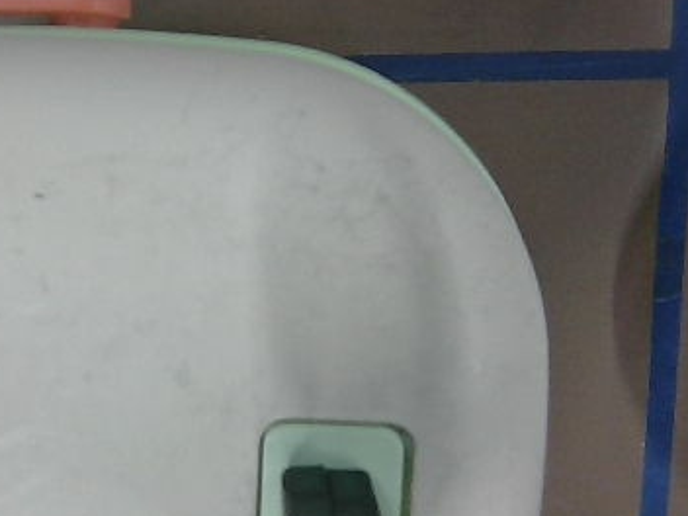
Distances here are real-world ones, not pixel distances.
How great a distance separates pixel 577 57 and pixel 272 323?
212mm

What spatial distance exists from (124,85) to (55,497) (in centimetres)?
7.2

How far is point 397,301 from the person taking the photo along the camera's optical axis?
0.153 metres

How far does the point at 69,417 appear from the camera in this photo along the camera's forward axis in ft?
0.505

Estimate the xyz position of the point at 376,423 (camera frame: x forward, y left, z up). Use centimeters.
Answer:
(15.7, -0.5, -2.8)

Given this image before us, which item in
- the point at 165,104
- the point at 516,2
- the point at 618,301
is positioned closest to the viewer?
the point at 165,104

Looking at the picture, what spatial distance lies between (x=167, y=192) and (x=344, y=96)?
0.113 ft

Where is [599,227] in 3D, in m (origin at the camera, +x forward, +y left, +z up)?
(0.339, -0.092, 0.011)

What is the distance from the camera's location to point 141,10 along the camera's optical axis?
318mm

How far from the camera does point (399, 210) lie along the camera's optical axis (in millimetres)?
152

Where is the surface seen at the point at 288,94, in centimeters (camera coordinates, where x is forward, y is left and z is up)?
(15.2, 0.9, 2.8)

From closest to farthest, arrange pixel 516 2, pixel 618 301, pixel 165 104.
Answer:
pixel 165 104, pixel 516 2, pixel 618 301

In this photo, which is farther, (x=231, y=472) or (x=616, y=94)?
(x=616, y=94)

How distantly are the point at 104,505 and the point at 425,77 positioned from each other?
0.691 ft

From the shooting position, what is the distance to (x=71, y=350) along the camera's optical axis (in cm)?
15.2

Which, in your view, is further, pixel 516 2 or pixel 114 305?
pixel 516 2

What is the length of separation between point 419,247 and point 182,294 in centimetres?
4.0

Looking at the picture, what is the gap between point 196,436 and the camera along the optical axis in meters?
0.155

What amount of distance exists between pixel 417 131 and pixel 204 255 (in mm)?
43

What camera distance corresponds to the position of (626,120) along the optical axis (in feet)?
1.082

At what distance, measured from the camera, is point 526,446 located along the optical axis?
0.166m

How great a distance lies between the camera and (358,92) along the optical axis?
0.514 ft
